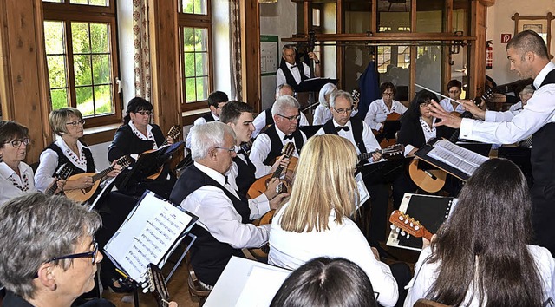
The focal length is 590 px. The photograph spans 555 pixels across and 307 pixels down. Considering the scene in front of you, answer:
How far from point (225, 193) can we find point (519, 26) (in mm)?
12196

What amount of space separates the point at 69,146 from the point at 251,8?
393 centimetres

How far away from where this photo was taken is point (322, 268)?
1.26m

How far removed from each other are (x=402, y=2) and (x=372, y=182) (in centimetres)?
548

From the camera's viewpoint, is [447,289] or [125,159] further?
[125,159]

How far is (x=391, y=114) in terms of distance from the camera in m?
7.59

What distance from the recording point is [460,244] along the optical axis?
2082 mm

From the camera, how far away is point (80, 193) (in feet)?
14.9

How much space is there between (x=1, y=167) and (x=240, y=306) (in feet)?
8.30

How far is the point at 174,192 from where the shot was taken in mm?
3115

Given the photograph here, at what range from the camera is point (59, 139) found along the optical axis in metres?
4.68

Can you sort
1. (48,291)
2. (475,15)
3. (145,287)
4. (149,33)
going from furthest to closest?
(475,15) → (149,33) → (145,287) → (48,291)

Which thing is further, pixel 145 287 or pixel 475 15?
pixel 475 15

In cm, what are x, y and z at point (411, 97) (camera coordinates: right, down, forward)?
(213, -89, 942)

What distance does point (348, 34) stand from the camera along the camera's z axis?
912 cm

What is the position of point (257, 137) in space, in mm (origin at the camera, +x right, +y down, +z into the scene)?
(-171, -140, 5195)

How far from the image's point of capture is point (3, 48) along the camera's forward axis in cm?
459

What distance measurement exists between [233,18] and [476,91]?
5114 millimetres

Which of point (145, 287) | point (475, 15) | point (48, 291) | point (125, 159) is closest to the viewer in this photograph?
point (48, 291)

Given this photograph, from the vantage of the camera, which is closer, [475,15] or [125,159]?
[125,159]

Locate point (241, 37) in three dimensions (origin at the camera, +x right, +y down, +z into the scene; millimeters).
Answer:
(-474, -1525, 7824)

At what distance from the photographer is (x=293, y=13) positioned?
9.28 metres

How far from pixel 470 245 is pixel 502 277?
14 centimetres
